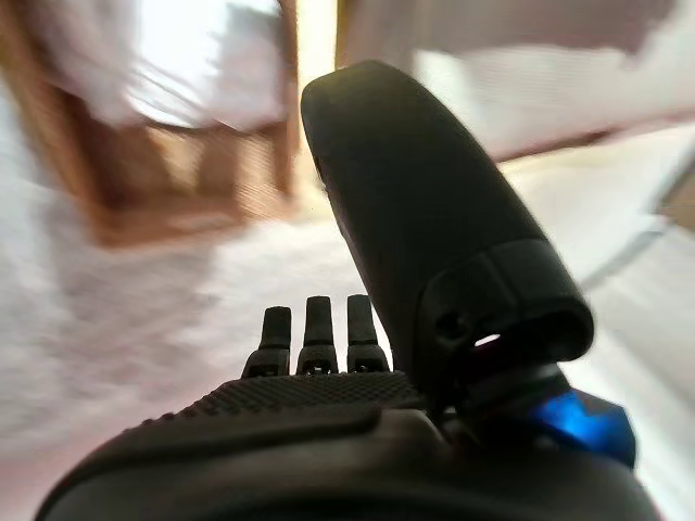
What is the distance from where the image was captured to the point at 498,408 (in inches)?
1.96

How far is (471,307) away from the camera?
49mm

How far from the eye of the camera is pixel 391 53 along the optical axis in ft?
1.38

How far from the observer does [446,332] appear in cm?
5.2

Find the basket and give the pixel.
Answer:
[184, 163]

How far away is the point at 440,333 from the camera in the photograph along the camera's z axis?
0.05m

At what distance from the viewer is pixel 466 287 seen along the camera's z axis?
5.0 cm
